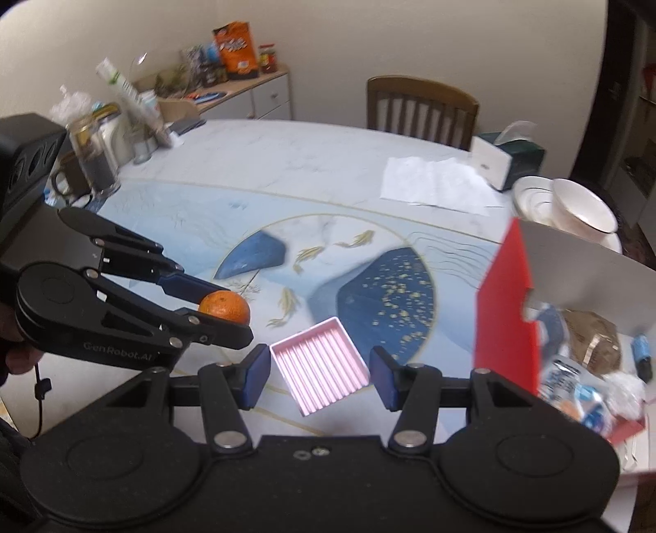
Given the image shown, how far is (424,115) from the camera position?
1.065 meters

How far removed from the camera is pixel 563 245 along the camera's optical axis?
223 mm

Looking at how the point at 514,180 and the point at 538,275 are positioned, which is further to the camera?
the point at 514,180

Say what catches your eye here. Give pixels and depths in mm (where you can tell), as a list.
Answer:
- glass jar [96, 158]
- pink ridged plastic tray [323, 364]: 151 mm

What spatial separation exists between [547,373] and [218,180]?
54.3cm

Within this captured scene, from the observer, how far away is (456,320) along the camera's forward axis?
29.1 cm

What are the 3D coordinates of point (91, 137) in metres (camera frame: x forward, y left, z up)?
(0.419, 0.446, 0.277)

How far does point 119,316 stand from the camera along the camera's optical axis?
113 millimetres

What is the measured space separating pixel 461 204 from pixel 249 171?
359 mm

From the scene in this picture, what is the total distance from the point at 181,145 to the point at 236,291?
0.522 metres

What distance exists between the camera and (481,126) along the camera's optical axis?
3.313 ft

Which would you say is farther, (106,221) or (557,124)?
(557,124)

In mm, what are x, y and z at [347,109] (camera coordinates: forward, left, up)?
(1188, -118, 748)

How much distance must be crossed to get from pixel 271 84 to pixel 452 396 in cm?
128.8

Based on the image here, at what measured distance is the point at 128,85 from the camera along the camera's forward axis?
485 mm

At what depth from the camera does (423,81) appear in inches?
37.04

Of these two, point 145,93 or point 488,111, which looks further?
point 488,111

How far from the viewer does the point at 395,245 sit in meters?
0.367
